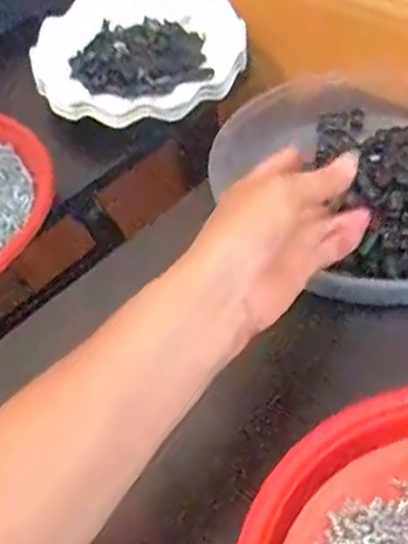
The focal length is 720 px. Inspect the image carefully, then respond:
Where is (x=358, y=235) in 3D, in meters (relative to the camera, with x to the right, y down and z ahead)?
(0.091, -0.021, 0.426)

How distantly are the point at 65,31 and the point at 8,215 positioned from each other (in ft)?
0.77

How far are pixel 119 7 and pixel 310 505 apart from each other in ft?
1.79

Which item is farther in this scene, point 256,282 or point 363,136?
point 363,136

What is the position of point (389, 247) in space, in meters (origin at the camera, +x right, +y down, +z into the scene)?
(0.123, -0.016, 0.474)

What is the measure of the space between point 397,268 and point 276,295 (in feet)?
0.47

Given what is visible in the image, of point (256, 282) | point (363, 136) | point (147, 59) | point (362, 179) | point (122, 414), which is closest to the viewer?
point (122, 414)

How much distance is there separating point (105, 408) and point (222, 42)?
454 mm

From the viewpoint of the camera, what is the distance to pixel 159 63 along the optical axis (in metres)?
0.66

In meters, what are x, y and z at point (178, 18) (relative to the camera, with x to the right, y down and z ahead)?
(-0.024, -0.241, 0.711)

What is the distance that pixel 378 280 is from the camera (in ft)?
1.50

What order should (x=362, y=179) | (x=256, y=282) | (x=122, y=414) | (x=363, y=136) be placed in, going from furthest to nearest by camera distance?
(x=363, y=136)
(x=362, y=179)
(x=256, y=282)
(x=122, y=414)

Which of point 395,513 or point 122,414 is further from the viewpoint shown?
point 395,513

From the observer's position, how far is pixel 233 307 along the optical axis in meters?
0.33

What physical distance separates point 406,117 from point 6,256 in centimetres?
34.2

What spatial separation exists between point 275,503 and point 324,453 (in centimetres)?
4.0

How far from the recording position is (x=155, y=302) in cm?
32.7

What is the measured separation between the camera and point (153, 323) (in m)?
0.32

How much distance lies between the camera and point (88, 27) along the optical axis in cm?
70.4

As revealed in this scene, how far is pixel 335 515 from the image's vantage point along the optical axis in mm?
342

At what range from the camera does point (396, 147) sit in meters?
0.57

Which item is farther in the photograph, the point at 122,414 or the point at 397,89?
the point at 397,89

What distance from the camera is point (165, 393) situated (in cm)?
32.1
